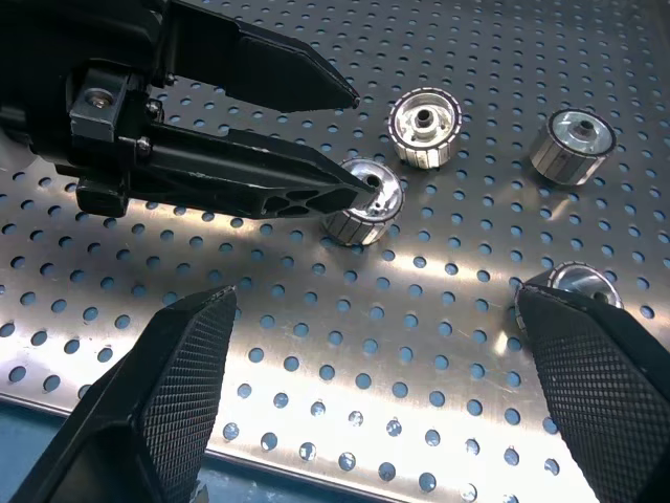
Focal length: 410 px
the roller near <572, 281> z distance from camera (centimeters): 20
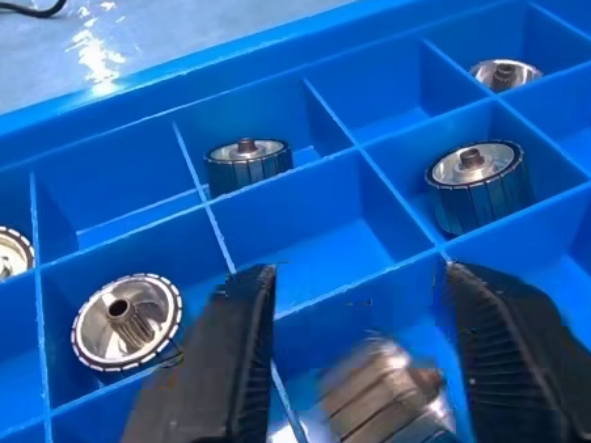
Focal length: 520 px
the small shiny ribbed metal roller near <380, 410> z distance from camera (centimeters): 12
